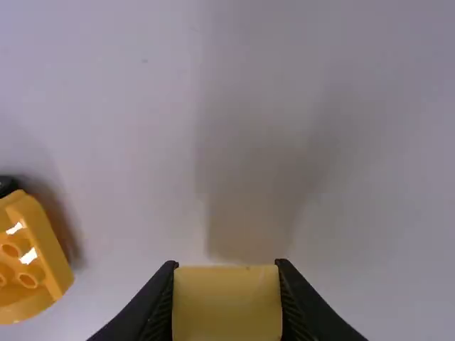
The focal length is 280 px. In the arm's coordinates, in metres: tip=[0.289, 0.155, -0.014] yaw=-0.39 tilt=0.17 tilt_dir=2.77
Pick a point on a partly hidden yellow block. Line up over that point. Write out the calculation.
Partly hidden yellow block: at (226, 305)
Where the gripper would land: (230, 276)
Error right in the picture ≈ 0.002 m
Error up in the picture ≈ 0.004 m
Picture right, in the arm's axes = (cos(yaw), sin(yaw)) = (cos(-0.39), sin(-0.39)) = (0.925, -0.380)
Picture up, in the arm's axes = (-sin(yaw), cos(yaw)) = (0.380, 0.925)
Move = error right × picture right + error up × picture up = 0.002 × (0.925, -0.380) + 0.004 × (0.380, 0.925) = (0.003, 0.003) m
Target = tip + move = (0.289, 0.155) + (0.003, 0.003) = (0.292, 0.158) m
Length of the move = √(0.003² + 0.003²) = 0.004 m
Lined up already (within 0.02 m)? 0.004 < 0.02, so yes
